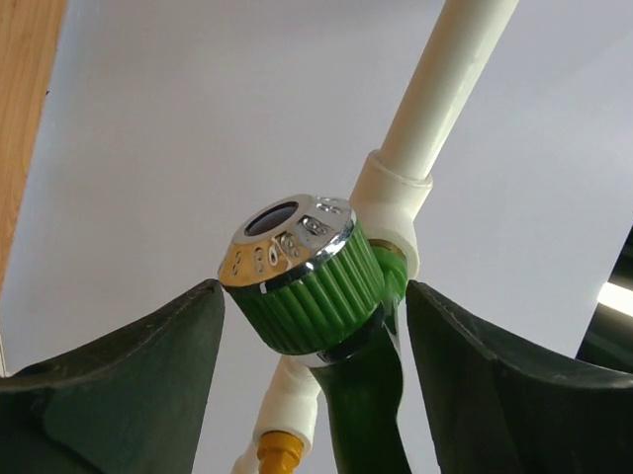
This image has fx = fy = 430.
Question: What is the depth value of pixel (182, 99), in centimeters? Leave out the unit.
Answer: 61.2

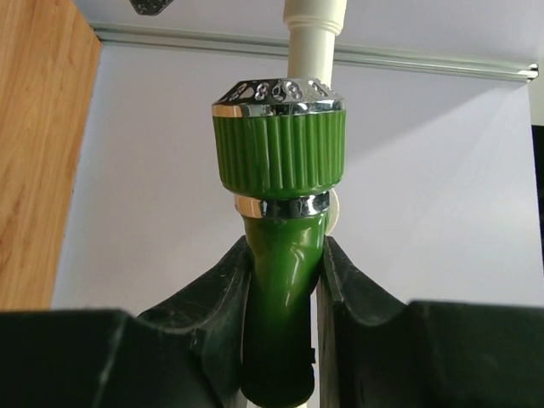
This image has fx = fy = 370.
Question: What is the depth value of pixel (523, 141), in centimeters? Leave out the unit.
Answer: 77.5

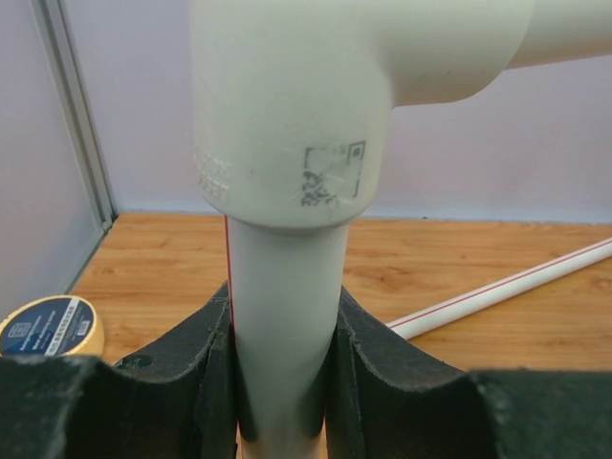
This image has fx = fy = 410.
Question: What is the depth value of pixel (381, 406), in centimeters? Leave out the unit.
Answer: 6.7

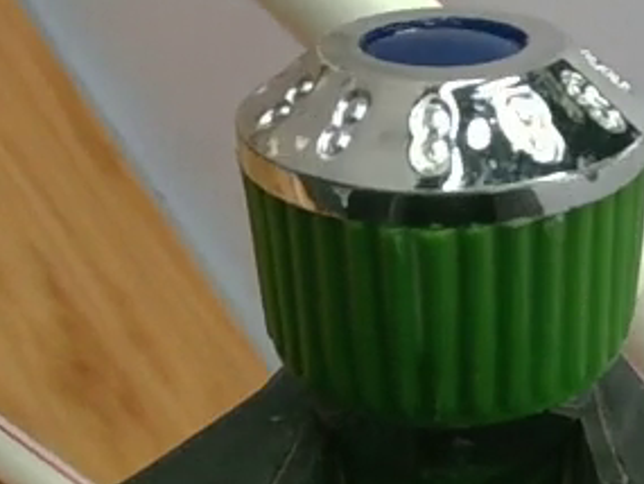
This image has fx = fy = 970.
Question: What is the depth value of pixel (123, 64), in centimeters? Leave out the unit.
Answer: 81.9

